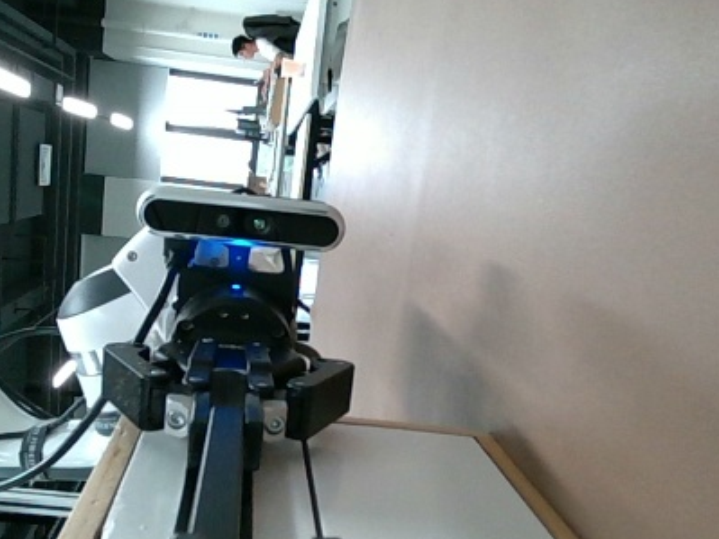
Question: Seen from the camera, which is farther off, pixel (586, 536) or pixel (109, 305)?
Answer: I think pixel (109, 305).

Question: What distance separates pixel (674, 91) from the camera?
Answer: 10.9 in or so.

Question: Quick sanity check: pixel (343, 264) more than 30 in out from the camera? (yes/no)
Answer: Yes

Question: What's the z-distance of pixel (660, 9) from the camera?
Answer: It's 11.6 in away.

Question: How far back from the lens is pixel (555, 164)?
Answer: That's 14.6 in.

